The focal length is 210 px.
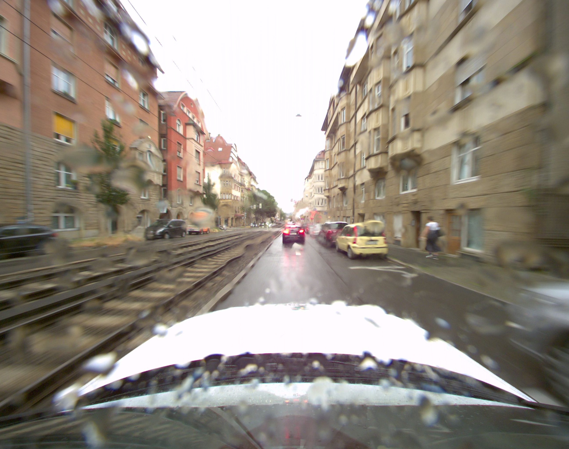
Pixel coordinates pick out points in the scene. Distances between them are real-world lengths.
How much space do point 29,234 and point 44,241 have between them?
70 centimetres

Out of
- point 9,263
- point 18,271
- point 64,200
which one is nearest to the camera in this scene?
point 18,271

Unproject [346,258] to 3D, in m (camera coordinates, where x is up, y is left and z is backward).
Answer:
(-1.51, -2.47, -9.14)

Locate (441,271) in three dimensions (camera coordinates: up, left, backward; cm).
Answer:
(-145, -465, -646)

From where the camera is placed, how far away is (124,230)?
68.0ft

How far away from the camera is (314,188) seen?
2253 inches

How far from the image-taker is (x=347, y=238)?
919 cm

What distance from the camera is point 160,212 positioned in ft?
85.5

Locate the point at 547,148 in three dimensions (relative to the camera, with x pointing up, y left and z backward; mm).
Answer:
(2137, -7530, -6197)

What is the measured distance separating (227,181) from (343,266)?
52.7m

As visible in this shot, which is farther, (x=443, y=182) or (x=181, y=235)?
(x=181, y=235)

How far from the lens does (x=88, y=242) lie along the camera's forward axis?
12.9 m

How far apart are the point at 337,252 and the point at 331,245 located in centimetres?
339

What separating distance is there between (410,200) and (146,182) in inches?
1020

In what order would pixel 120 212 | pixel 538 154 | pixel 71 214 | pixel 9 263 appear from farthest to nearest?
pixel 120 212, pixel 71 214, pixel 9 263, pixel 538 154

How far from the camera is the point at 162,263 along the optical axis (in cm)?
758

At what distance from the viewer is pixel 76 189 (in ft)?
52.9

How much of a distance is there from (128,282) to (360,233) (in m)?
9.67

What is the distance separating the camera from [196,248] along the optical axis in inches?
545

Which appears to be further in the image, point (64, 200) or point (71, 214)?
point (71, 214)

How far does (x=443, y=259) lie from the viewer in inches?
324

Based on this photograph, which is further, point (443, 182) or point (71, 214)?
point (71, 214)

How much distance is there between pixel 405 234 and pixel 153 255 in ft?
44.7
